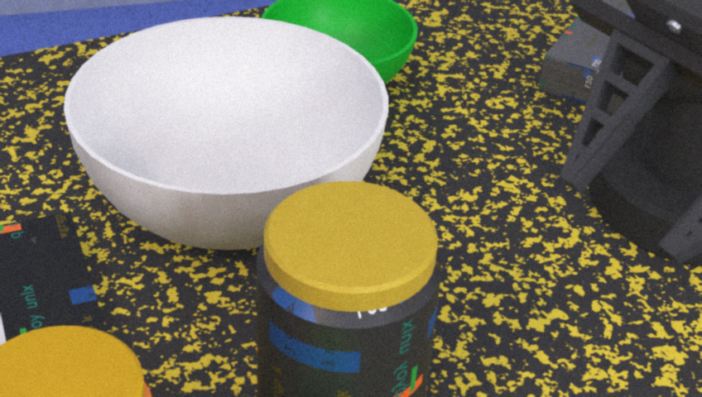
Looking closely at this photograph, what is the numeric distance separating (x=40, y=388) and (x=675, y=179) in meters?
0.423

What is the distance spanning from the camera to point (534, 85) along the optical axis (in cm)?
86.3

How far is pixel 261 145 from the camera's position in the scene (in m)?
0.769

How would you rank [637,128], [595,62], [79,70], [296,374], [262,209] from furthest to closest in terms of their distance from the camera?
[595,62]
[637,128]
[79,70]
[262,209]
[296,374]

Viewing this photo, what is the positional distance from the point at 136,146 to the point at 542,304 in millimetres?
279

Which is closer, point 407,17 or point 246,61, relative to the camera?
point 246,61

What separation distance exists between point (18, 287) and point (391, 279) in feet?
0.784

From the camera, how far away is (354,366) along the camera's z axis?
0.525m

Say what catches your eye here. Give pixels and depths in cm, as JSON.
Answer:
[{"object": "bowl", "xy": [222, 123], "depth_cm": 77.2}]

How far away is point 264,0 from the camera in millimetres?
2785

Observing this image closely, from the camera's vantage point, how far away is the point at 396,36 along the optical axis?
0.857 m

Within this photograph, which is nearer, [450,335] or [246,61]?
[450,335]

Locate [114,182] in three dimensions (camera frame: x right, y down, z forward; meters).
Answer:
(-0.130, -0.009, 0.627)

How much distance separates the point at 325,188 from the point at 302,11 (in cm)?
34.1

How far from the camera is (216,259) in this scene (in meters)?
0.689

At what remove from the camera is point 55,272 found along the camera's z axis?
64.3cm

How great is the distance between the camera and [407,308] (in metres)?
0.518

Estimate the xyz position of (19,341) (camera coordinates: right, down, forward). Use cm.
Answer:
(-13.6, 5.9, 46.7)
